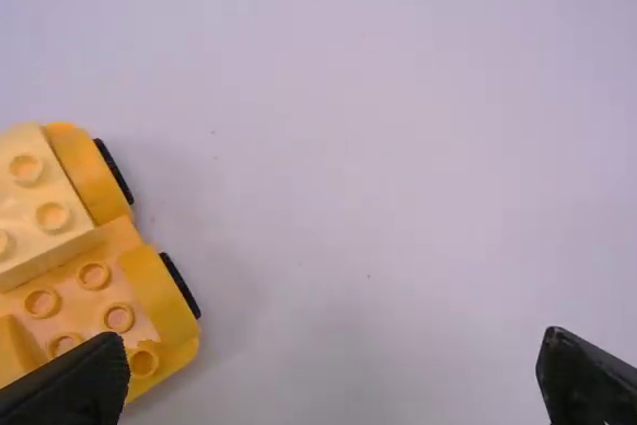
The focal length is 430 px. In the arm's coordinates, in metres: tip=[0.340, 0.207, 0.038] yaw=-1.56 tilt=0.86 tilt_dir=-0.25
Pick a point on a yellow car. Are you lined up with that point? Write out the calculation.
Yellow car: pixel (70, 263)
Where the gripper would land if lowered straight down: (273, 358)
Gap right in the picture: about -0.069 m
Gap up in the picture: about 0.027 m
Picture right, in the arm's axes = (cos(yaw), sin(yaw)) = (cos(-1.56), sin(-1.56)) = (0.011, -1.000)
Picture up, in the arm's axes = (-sin(yaw), cos(yaw)) = (1.000, 0.011)
Move = gap right * picture right + gap up * picture up = -0.069 * (0.011, -1.000) + 0.027 * (1.000, 0.011) = (0.026, 0.069) m
New position = tip + move = (0.340, 0.207) + (0.026, 0.069) = (0.366, 0.276) m
Length of the move = sqrt(0.026^2 + 0.069^2) = 0.074 m
Lined up (within 0.02 m)? 0.074 >= 0.02, so no
